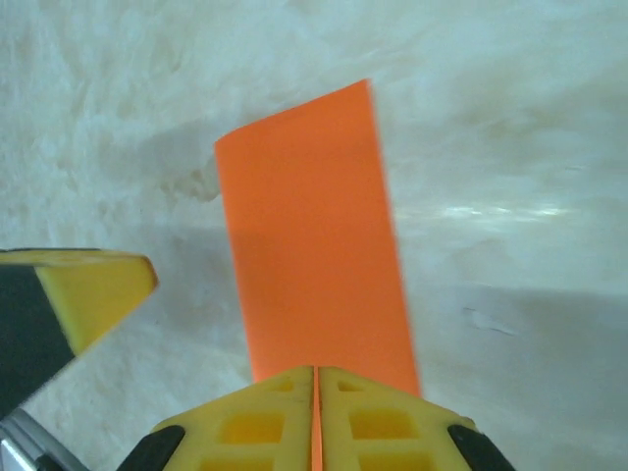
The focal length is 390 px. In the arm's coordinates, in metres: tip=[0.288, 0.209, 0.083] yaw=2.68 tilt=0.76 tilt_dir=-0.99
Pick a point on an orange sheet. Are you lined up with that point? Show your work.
Orange sheet: pixel (304, 182)
Spot straight below the gripper: (435, 315)
Gap right in the image: about -0.065 m
Gap up in the image: about 0.054 m
Image right, in the arm's axes = (cos(yaw), sin(yaw)) = (cos(2.68), sin(2.68)) = (-0.895, 0.445)
Image up, in the arm's axes = (-sin(yaw), cos(yaw)) = (-0.445, -0.895)
Move = gap right * image right + gap up * image up = -0.065 * (-0.895, 0.445) + 0.054 * (-0.445, -0.895) = (0.034, -0.077) m
New position = tip + move = (0.288, 0.209) + (0.034, -0.077) = (0.322, 0.132) m
Distance to move = sqrt(0.034^2 + (-0.077)^2) = 0.084 m
Lined up (within 0.02 m)? 0.084 >= 0.02, so no
